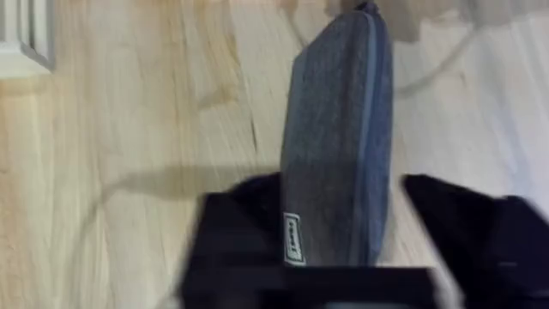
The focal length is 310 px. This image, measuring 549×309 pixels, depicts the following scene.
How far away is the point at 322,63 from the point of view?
248 millimetres

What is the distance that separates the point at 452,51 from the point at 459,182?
5.08 inches

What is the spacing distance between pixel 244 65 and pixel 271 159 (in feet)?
0.301

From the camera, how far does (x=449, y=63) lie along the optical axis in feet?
1.000

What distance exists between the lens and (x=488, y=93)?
30.3cm

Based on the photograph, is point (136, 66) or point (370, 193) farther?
point (136, 66)

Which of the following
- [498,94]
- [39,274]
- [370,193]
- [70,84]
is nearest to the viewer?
[370,193]

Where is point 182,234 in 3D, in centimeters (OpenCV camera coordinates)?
(-7.6, 6.5, 26.6)

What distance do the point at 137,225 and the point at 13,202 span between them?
104 millimetres

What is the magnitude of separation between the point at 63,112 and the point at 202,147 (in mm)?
126

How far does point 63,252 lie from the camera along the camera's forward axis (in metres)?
0.258

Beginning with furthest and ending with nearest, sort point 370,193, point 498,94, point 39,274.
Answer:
point 498,94
point 39,274
point 370,193

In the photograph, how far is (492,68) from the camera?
1.008ft

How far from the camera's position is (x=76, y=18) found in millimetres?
289

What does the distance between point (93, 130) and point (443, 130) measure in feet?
1.044

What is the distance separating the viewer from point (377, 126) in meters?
0.194

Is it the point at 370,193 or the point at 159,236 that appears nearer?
the point at 370,193

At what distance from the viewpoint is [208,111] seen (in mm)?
283

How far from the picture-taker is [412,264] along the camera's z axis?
10.79 inches

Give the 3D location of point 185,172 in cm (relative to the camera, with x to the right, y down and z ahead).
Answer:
(-7.6, 1.3, 27.4)

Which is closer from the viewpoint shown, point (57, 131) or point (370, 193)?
point (370, 193)

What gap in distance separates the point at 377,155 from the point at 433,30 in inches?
7.78

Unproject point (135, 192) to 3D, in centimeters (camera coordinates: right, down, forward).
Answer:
(-11.8, 3.0, 26.8)
